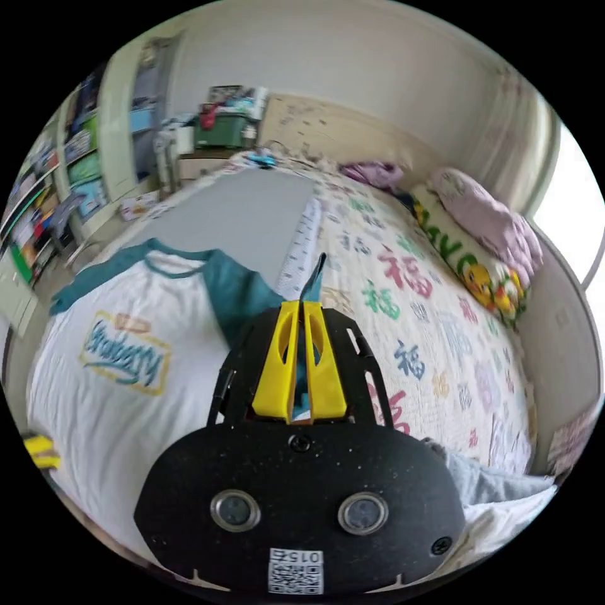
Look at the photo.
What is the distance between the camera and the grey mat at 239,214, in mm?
504 mm

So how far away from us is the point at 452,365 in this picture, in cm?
34.7 cm

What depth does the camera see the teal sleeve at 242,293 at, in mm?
319 mm

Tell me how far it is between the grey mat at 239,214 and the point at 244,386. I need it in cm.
57.1 cm

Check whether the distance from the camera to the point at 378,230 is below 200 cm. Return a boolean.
true

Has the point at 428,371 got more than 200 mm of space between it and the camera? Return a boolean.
true

